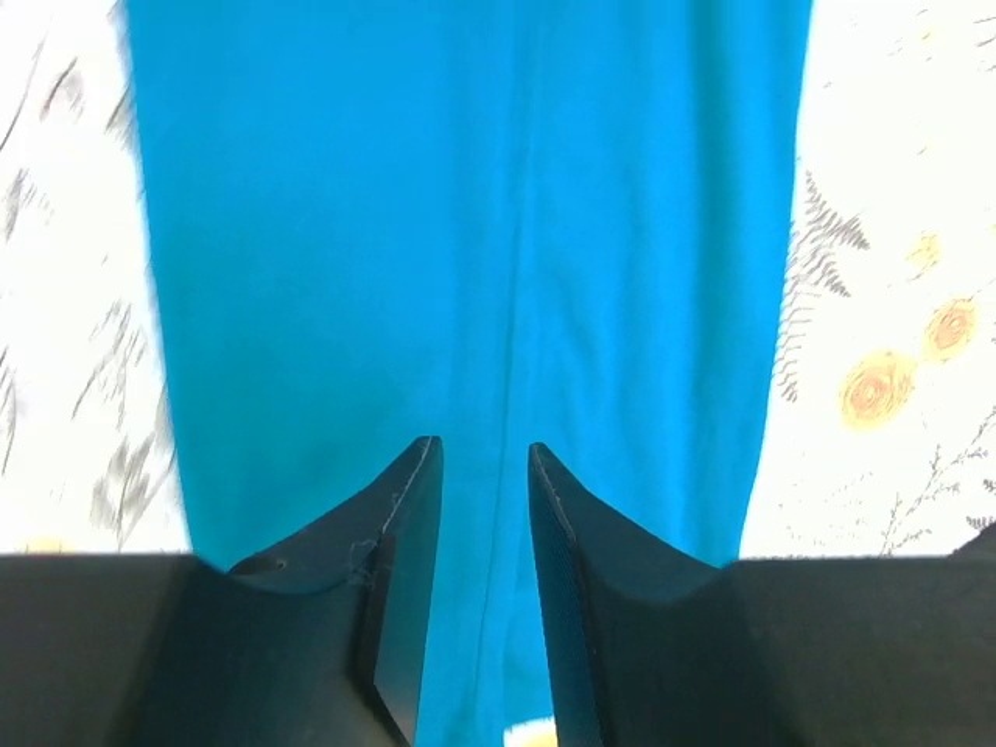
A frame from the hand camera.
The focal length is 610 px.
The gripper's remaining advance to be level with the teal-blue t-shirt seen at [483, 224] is 7.6 centimeters.
